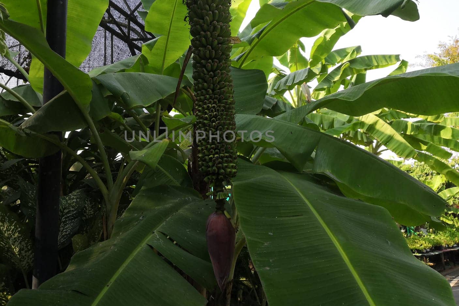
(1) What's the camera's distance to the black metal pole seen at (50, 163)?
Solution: 2.37 m.
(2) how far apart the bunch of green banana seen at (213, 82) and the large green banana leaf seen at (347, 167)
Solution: 0.79 m.
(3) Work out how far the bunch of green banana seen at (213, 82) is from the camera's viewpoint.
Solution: 1.78 m.
